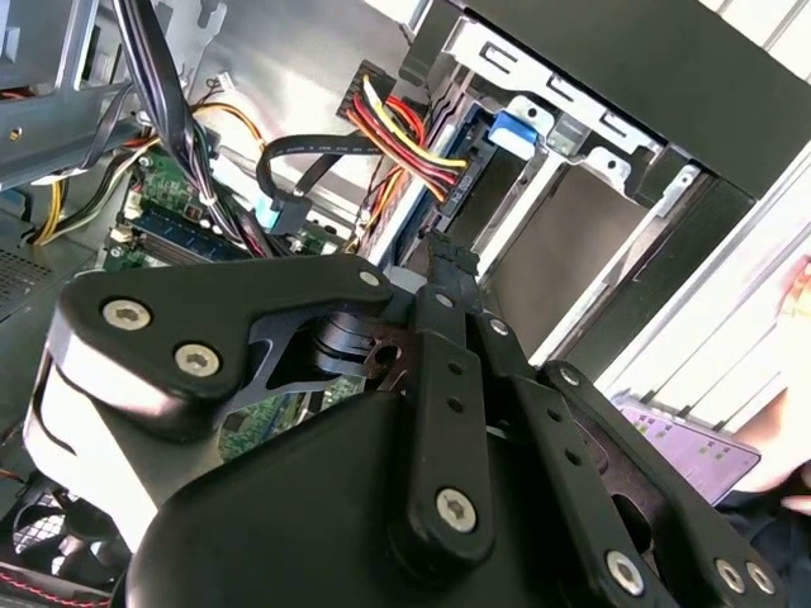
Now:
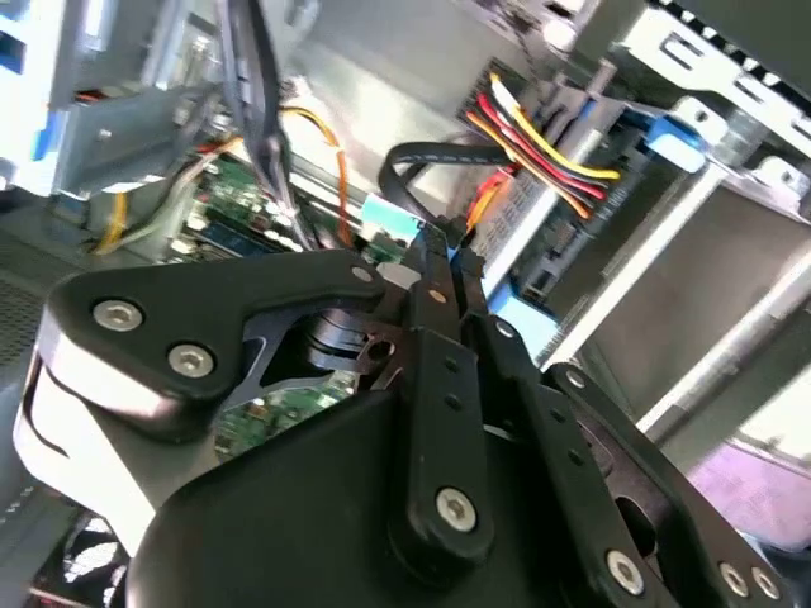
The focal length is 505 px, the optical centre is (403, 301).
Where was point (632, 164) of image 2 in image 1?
[482, 154]
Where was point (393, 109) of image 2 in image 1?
[315, 103]
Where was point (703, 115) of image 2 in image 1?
[533, 112]
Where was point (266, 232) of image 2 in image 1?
[200, 221]
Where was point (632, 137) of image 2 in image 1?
[481, 130]
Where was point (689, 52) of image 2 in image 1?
[506, 58]
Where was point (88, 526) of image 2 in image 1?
[40, 501]
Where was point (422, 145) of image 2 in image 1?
[313, 138]
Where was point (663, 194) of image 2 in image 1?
[517, 178]
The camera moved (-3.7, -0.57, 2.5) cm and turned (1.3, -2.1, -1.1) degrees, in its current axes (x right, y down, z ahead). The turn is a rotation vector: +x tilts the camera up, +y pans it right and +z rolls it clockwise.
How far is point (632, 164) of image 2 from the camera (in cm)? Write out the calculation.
Match in image 1: (482, 154)
Lens distortion: small
Corrected for the turn = (482, 154) rotated by (-1.3, 2.1, 1.1) degrees = (503, 167)
Shift in x = 503 - 632 = -129 px
Pixels from centre = 503 - 403 = 100 px
Depth = (focal length * move right - pixels from centre * move ahead) / shift = (505 * (-3.7) - 100 * 2.5) / (-129) = (-1868.5 - 250) / (-129) = -2118.5 / (-129) = 16.4 cm
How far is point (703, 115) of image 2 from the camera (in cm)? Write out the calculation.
Match in image 1: (533, 112)
Lens distortion: small
Corrected for the turn = (533, 112) rotated by (-1.3, 2.1, 1.1) degrees = (555, 126)
Shift in x = 555 - 703 = -148 px
Pixels from centre = 555 - 403 = 152 px
Depth = (focal length * move right - pixels from centre * move ahead) / shift = (505 * (-3.7) - 152 * 2.5) / (-148) = (-1868.5 - 380) / (-148) = -2248.5 / (-148) = 15.2 cm
